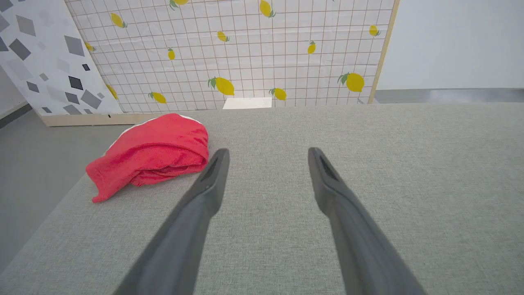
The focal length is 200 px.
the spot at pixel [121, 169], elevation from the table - 3.2 cm.
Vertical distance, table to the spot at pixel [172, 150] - 4.5 cm.
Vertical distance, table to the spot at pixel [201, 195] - 15.2 cm.
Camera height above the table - 21.4 cm.
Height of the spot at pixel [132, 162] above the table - 3.9 cm.
